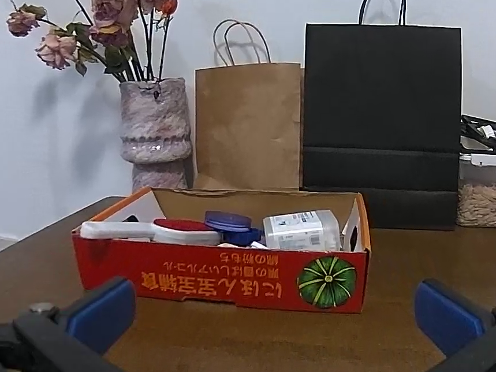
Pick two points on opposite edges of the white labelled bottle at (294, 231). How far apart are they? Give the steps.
Physical size ≈ 8.4 cm
Edges: (264, 234), (339, 229)
Apparent size = √((339 − 264)² + (234 − 229)²) = 75 px
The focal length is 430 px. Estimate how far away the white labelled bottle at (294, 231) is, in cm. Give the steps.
Depth = focal length × physical size ÷ apparent size = 430 × 8.4 ÷ 75 = 48.2 cm
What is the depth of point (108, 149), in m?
0.891
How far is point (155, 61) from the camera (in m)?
0.826
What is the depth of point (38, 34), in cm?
86.6
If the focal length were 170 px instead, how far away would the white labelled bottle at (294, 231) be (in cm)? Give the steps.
Depth = focal length × physical size ÷ apparent size = 170 × 8.4 ÷ 75 = 19.0 cm
